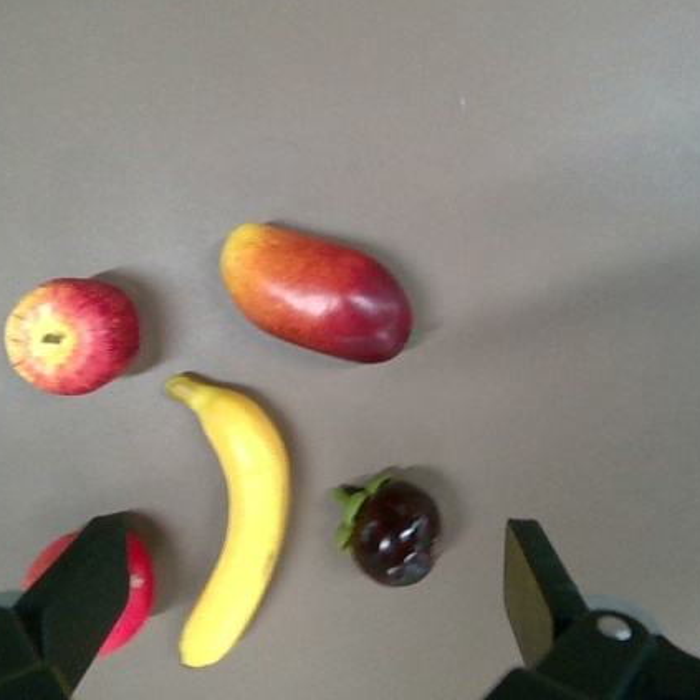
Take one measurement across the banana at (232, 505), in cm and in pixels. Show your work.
Real size: about 16.1 cm
Opposite edges: (226, 387), (239, 638)
Size in pixels = sqrt((239 - 226)^2 + (638 - 387)^2) = 251 px
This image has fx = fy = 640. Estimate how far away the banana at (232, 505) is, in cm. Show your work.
Distance from the camera = focal length * real size / size in pixels = 640 * 16.1 / 251 = 41.1 cm
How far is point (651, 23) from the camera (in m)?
0.384
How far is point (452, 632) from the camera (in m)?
0.428
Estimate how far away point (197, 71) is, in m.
0.405
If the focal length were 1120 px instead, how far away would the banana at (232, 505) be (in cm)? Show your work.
Distance from the camera = focal length * real size / size in pixels = 1120 * 16.1 / 251 = 71.8 cm
